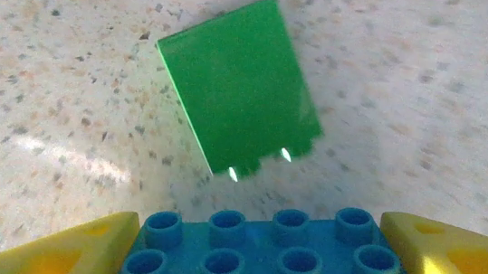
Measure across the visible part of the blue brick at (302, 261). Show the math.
Real span ≈ 5.8 cm
Edge pixels: (125, 261), (398, 261)
Span in the image = 398 - 125 = 273 px
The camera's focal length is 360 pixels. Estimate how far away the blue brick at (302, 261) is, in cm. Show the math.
Distance = focal length * real span / span in the image = 360 * 5.8 / 273 = 7.6 cm
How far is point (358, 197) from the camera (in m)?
0.112
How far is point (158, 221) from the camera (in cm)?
9.1
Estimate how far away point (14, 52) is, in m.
0.103
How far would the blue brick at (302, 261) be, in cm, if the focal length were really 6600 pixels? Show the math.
Distance = focal length * real span / span in the image = 6600 * 5.8 / 273 = 140.2 cm
